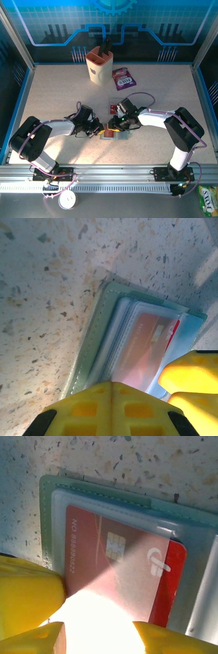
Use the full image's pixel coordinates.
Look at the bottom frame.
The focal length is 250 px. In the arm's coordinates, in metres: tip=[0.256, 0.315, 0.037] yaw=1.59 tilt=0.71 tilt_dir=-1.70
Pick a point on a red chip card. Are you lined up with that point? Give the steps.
Red chip card: pixel (125, 559)
Where the gripper would land if lowered straight down: (121, 614)
Error right in the picture: about 0.000 m
Error up in the picture: about 0.025 m
Picture right, in the arm's axes = (cos(yaw), sin(yaw)) = (cos(1.59), sin(1.59)) = (-0.019, 1.000)
Picture up, in the arm's axes = (-sin(yaw), cos(yaw)) = (-1.000, -0.019)
Move = error right * picture right + error up * picture up = 0.000 * (-0.019, 1.000) + 0.025 * (-1.000, -0.019) = (-0.025, 0.000) m
Target = tip + move = (0.256, 0.315) + (-0.025, 0.000) = (0.231, 0.315) m
Distance to move = sqrt((-0.025)^2 + 0.000^2) = 0.025 m
Lined up (within 0.02 m)? 0.025 >= 0.02, so no
